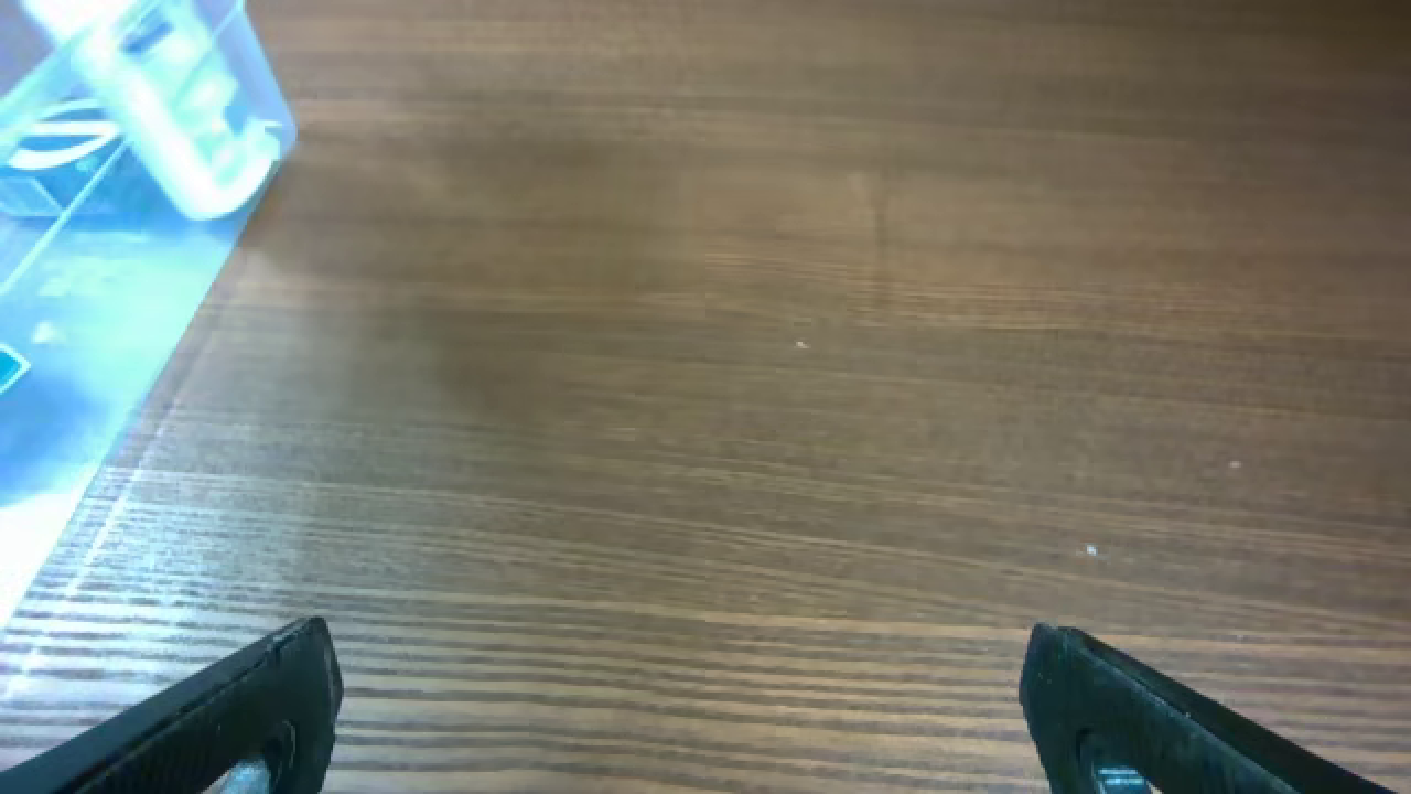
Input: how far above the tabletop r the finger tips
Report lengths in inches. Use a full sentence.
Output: The fingertips are 4.4 inches off the tabletop.
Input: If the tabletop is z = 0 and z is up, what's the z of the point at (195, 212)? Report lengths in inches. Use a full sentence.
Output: Measured up from the tabletop, the point at (195, 212) is at 1.1 inches.
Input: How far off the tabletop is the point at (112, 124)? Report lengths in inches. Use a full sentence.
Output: Relative to the tabletop, the height of the point at (112, 124) is 3.0 inches.
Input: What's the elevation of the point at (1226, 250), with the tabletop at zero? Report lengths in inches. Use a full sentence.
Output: Relative to the tabletop, the height of the point at (1226, 250) is 0.0 inches.
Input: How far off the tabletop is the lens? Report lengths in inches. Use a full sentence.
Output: The camera is 8.2 inches above the tabletop.
